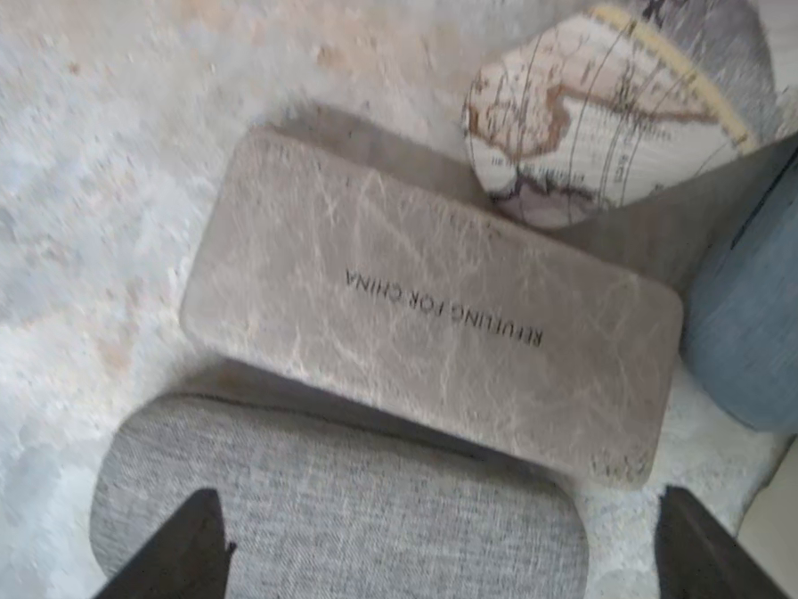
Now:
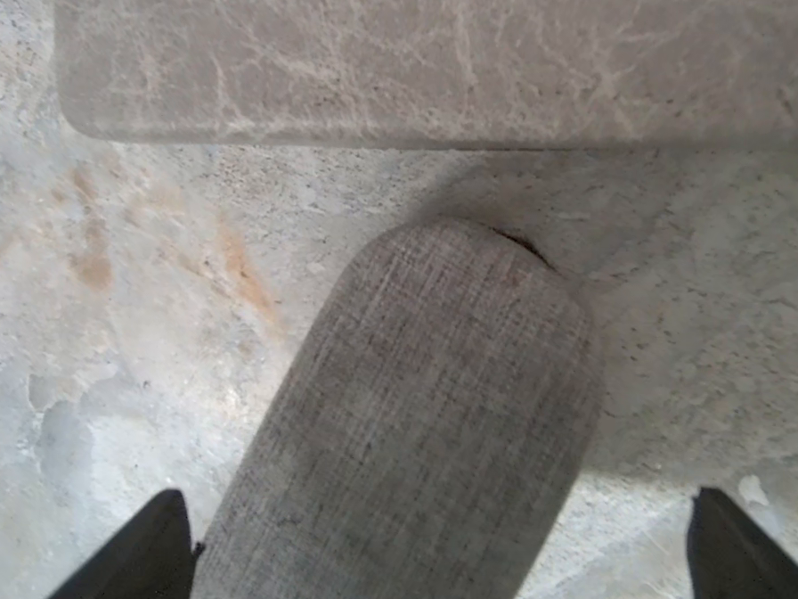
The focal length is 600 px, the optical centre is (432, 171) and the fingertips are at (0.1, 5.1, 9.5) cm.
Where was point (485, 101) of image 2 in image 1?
[448, 411]
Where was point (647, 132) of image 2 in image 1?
[523, 456]
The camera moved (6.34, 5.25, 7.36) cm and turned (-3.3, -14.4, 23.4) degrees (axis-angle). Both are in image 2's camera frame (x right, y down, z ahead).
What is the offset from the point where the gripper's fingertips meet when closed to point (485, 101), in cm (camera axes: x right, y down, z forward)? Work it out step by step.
Match in image 1: (448, 411)
Lens distortion: small, but non-square pixels can throw off triangulation
Depth ~ 10.8 cm
Right of the camera = (x - centre x) * depth / focal length = (485 - 432) * 10.8 / 600 = 1.0 cm
Down from the camera = (y - centre y) * depth / focal length = (101 - 171) * 10.8 / 600 = -1.3 cm
Offset = (right, down, depth) - fingertips = (1.0, -1.3, 10.8) - (0.1, 5.1, 9.5) = (0.9, -6.4, 1.3) cm
Between the fingers? no
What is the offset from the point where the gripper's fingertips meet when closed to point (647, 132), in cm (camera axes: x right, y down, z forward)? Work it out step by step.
Match in image 1: (523, 456)
Lens distortion: small, but non-square pixels can throw off triangulation
Depth ~ 10.7 cm
Right of the camera = (x - centre x) * depth / focal length = (647 - 432) * 10.7 / 600 = 3.8 cm
Down from the camera = (y - centre y) * depth / focal length = (132 - 171) * 10.7 / 600 = -0.7 cm
Offset = (right, down, depth) - fingertips = (3.8, -0.7, 10.7) - (0.1, 5.1, 9.5) = (3.7, -5.8, 1.2) cm
Between the fingers? no
